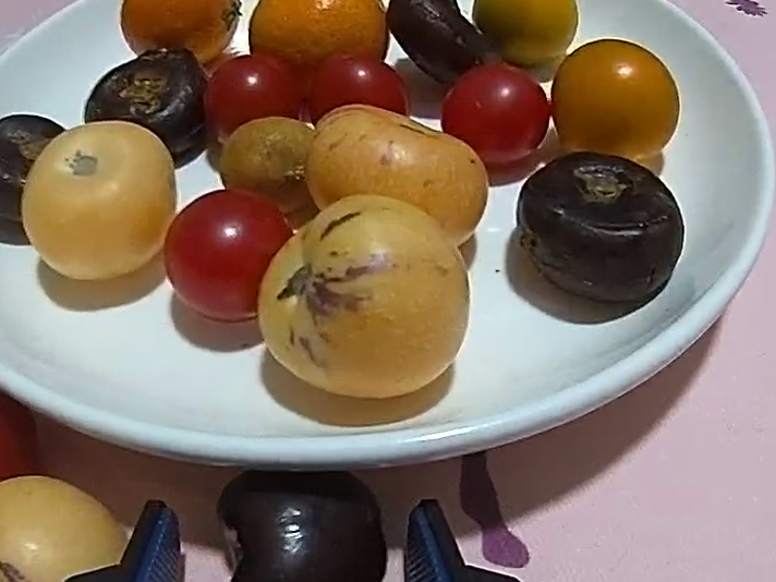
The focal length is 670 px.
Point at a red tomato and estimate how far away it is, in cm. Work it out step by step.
Position in the image: (221, 243)
Opposite edges: (195, 310), (248, 192)
Span in pixels = √((248 - 195)² + (310 - 192)²) = 129 px
Physical span ≈ 2.9 cm
Distance from the camera = focal length · physical span / span in pixels = 670 · 2.9 / 129 = 15.1 cm
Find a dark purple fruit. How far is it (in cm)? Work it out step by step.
Position in the image: (305, 538)
Opposite edges: (231, 562), (385, 542)
Span in pixels = √((385 - 231)² + (562 - 542)²) = 155 px
Physical span ≈ 2.7 cm
Distance from the camera = focal length · physical span / span in pixels = 670 · 2.7 / 155 = 11.7 cm
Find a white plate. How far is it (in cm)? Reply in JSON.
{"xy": [124, 366], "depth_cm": 15.8}
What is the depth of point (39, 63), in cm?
22.9
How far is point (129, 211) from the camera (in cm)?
15.7
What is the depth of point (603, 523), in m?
0.13
